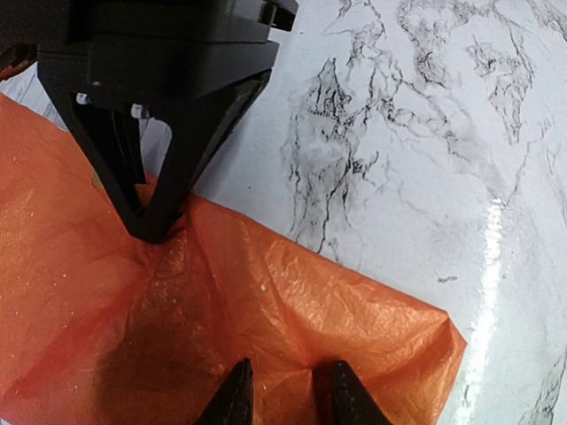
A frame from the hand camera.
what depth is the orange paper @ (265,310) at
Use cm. 9.3 centimeters
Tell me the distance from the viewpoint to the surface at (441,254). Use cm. 10.4 centimeters
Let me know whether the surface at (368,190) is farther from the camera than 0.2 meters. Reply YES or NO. NO
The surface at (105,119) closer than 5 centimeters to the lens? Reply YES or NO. NO
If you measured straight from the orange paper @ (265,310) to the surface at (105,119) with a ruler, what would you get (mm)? 84 millimeters
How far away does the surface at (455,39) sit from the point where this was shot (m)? 0.131 meters
